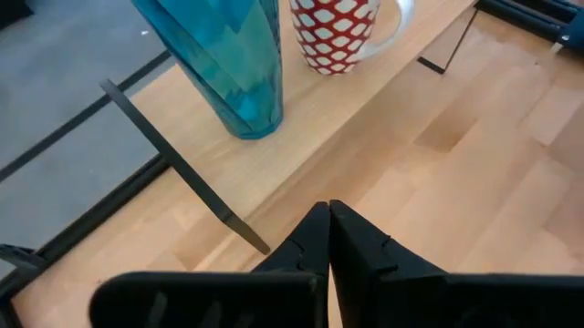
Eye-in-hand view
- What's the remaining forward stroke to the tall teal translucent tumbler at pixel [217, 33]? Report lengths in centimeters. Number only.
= 8.6
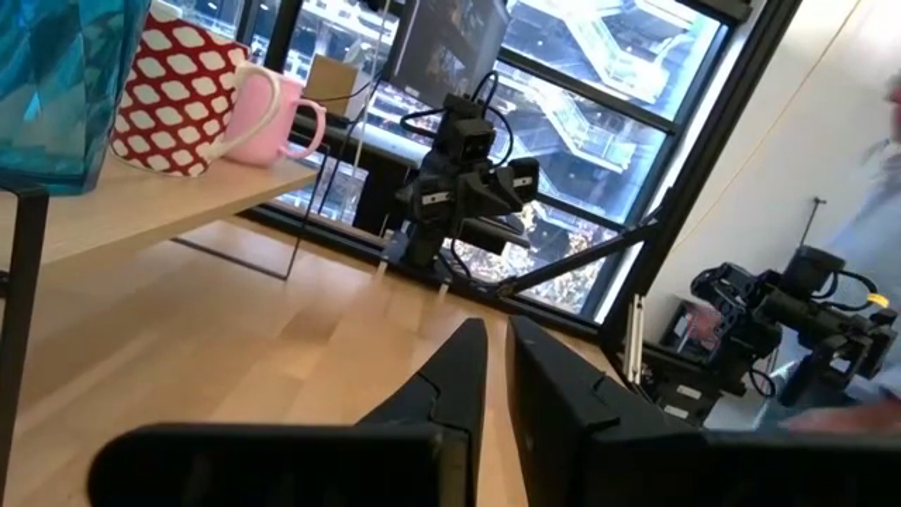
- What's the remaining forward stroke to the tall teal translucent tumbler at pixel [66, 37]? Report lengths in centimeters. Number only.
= 14.1
